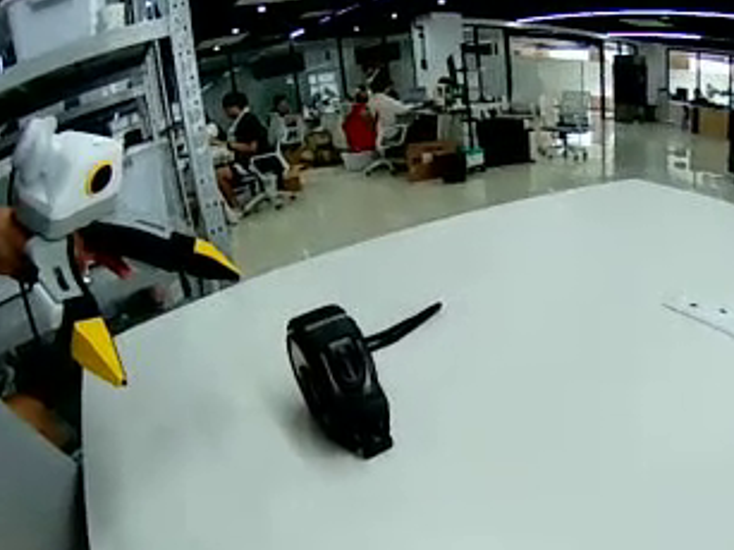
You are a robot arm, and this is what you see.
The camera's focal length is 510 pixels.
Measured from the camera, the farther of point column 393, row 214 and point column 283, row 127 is point column 283, row 127.
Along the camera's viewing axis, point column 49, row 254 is 31 cm out.
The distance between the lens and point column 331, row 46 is 622 cm.
